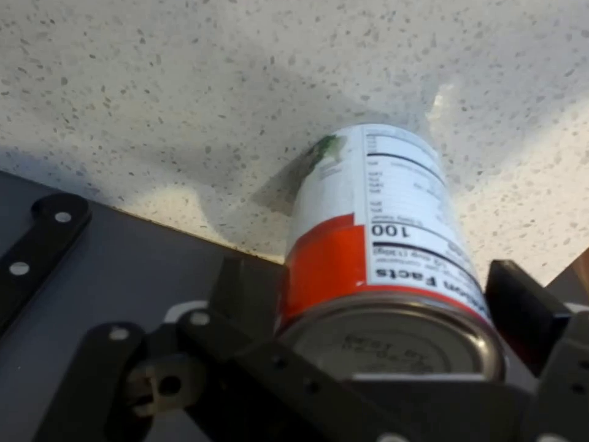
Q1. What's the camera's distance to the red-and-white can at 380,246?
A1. 141 mm

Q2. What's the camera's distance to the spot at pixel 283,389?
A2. 82 mm

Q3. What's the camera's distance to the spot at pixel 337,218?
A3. 158 mm

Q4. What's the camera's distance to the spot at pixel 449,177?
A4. 227 mm

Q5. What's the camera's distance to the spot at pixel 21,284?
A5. 186 mm

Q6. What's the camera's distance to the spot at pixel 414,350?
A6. 134 mm

